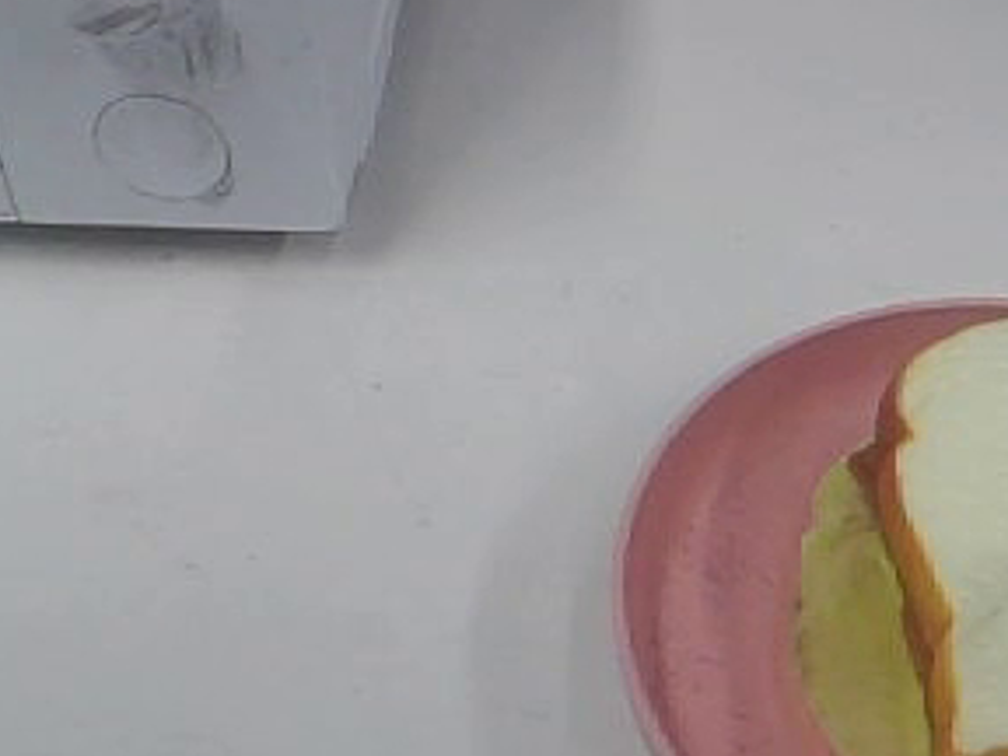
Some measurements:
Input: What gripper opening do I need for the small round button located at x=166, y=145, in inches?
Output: That'd be about 1.4 in.
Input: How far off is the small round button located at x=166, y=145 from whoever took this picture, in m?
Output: I'd say 0.488 m.
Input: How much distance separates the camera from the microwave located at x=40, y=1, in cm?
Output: Around 45.3 cm.
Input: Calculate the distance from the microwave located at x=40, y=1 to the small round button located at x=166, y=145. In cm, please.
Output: Approximately 5.0 cm.
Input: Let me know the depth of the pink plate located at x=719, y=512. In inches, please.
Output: Close to 17.9 in.
